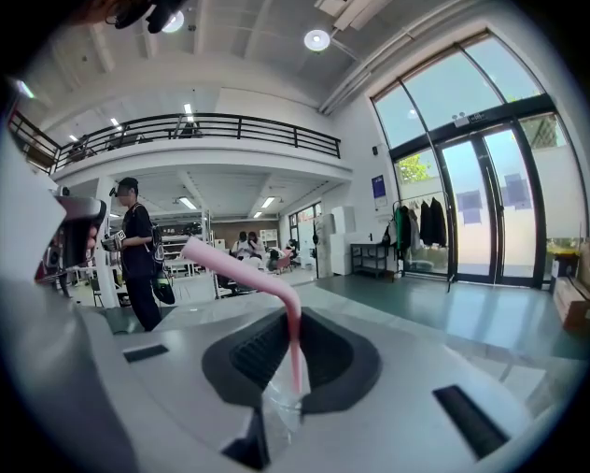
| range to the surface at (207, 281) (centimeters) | 269 |
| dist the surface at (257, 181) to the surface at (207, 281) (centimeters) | 284 |
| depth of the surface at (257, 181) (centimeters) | 374 |
